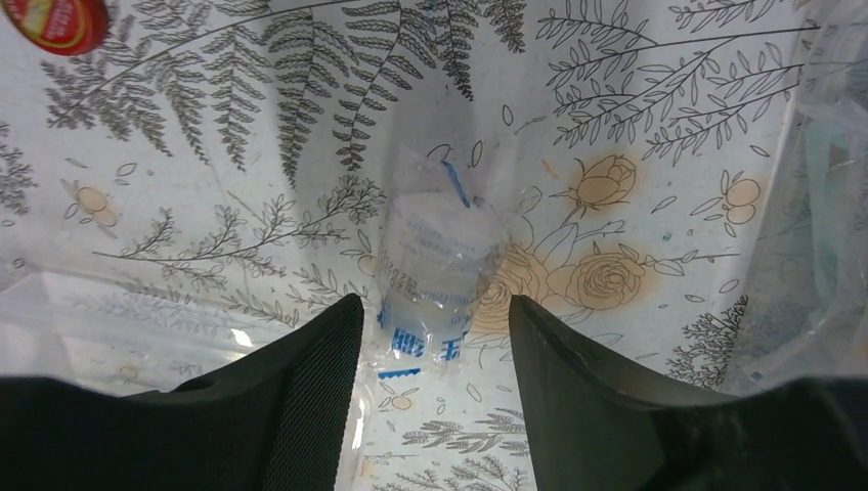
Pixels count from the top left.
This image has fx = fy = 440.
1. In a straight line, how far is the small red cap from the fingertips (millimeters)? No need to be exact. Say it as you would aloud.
One hundred thirty-six millimetres.
